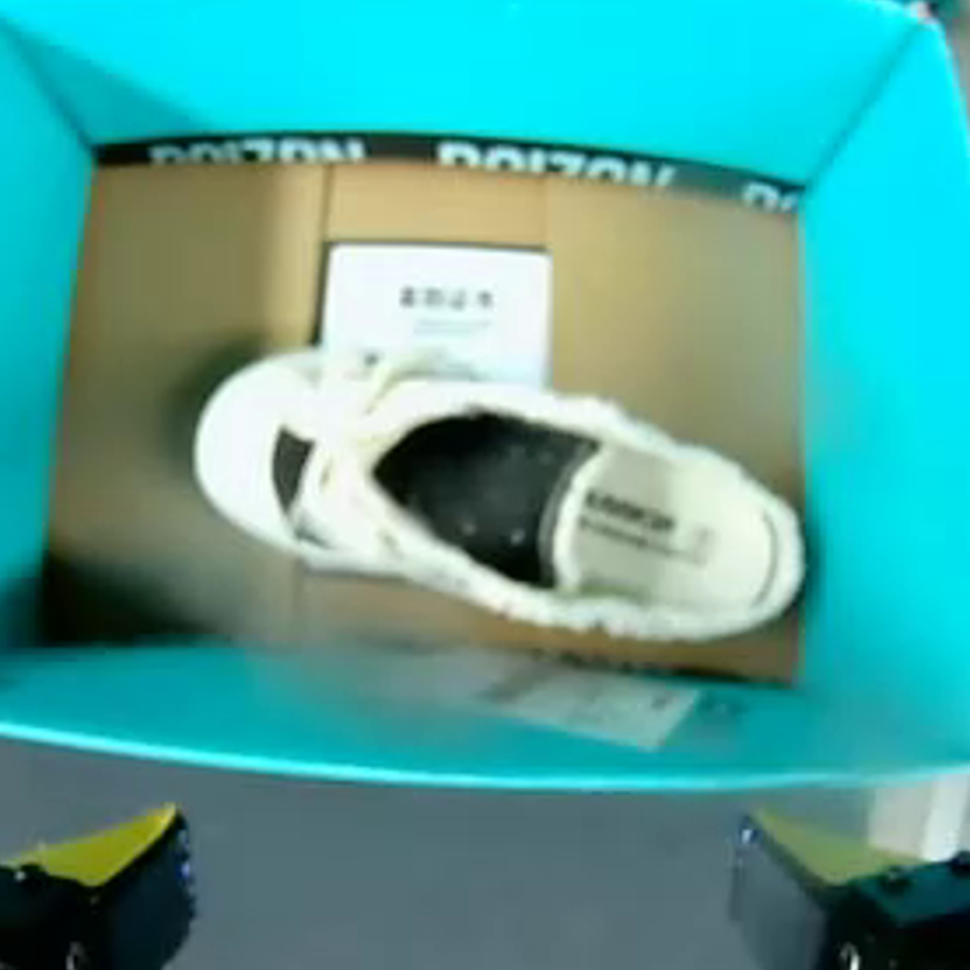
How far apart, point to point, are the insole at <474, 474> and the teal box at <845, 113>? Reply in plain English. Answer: They're about 23.6 cm apart.
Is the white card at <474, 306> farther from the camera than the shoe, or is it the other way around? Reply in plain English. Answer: The more distant is the white card.
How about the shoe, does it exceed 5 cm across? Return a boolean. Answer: true
